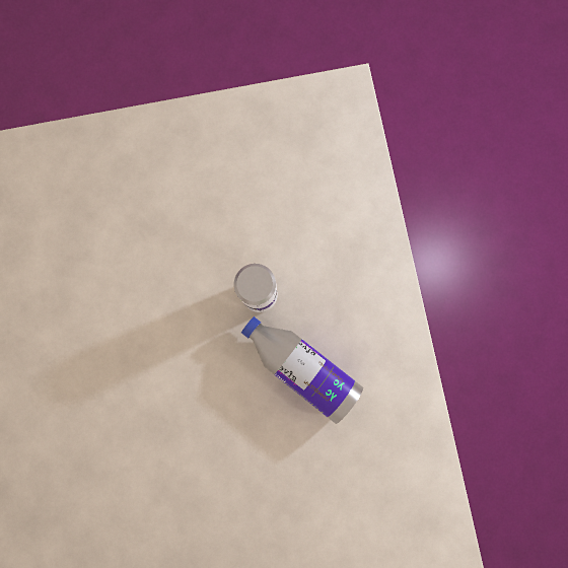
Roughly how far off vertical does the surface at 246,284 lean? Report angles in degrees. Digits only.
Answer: 90
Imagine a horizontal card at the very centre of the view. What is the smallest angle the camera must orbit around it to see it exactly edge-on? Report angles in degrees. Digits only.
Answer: 83
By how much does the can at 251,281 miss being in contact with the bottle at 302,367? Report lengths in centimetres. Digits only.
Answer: 0.9
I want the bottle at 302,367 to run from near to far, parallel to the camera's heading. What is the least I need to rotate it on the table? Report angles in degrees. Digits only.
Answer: 51
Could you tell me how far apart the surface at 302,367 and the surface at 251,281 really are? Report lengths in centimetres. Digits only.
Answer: 14.5
